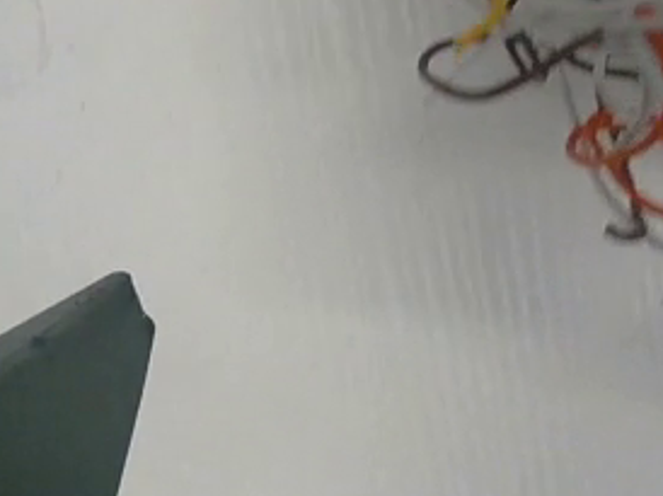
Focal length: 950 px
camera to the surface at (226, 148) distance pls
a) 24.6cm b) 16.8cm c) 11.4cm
a

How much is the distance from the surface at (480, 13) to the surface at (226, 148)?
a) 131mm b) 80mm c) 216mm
b

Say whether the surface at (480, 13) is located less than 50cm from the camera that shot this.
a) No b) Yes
b

